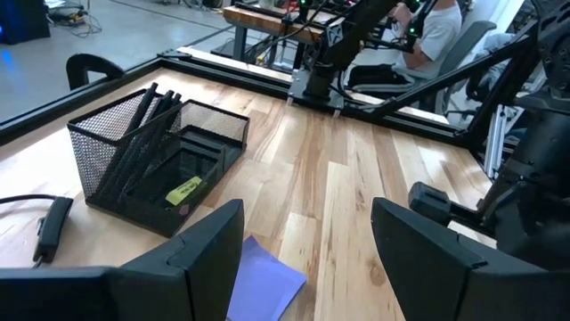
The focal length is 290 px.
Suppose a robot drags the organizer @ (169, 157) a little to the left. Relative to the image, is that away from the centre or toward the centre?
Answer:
away from the centre
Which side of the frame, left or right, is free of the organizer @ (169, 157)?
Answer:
right
